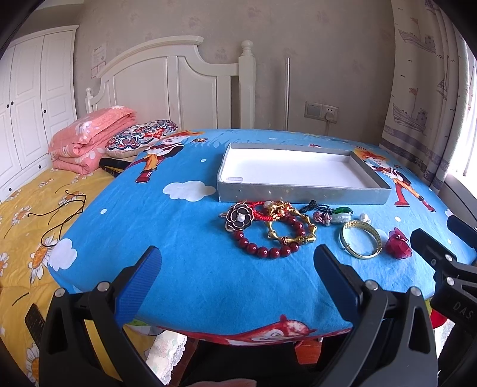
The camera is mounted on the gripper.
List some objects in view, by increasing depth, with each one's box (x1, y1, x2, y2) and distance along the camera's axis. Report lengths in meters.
1. dark red bead bracelet: [233, 230, 299, 259]; 0.182 m
2. black flower ornament: [225, 203, 254, 232]; 0.194 m
3. gold bangle: [340, 220, 382, 259]; 0.201 m
4. green jade pendant: [331, 207, 353, 215]; 0.231 m
5. silver box tray: [217, 143, 391, 204]; 0.328 m
6. patterned pillow: [106, 120, 178, 158]; 0.646 m

